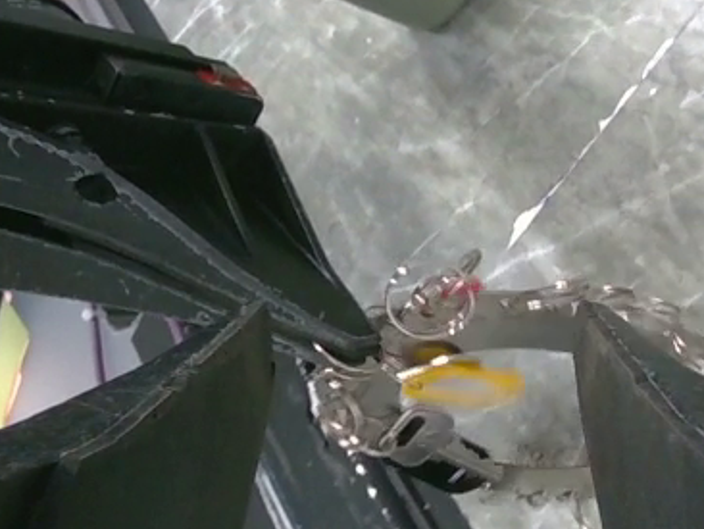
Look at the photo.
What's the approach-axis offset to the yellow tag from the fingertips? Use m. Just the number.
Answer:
0.023
